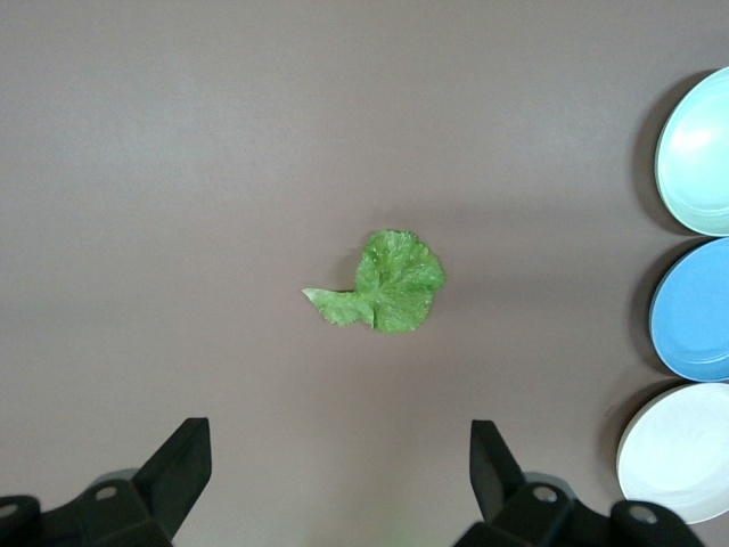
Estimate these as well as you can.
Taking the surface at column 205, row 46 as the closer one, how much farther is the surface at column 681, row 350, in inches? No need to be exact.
5
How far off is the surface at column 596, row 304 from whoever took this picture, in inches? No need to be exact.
23
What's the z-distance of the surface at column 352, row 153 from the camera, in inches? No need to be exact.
20
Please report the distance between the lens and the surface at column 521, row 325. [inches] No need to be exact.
23
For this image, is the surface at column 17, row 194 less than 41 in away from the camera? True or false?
true
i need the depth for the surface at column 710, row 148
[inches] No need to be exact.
21
